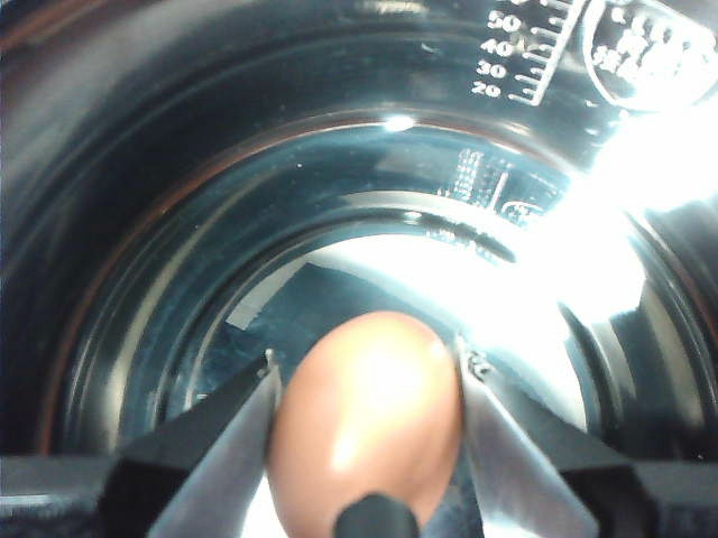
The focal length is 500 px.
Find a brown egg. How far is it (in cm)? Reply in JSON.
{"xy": [367, 419], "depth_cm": 10.0}
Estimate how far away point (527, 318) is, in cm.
17.1
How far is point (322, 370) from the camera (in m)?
0.109
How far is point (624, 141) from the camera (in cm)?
11.8
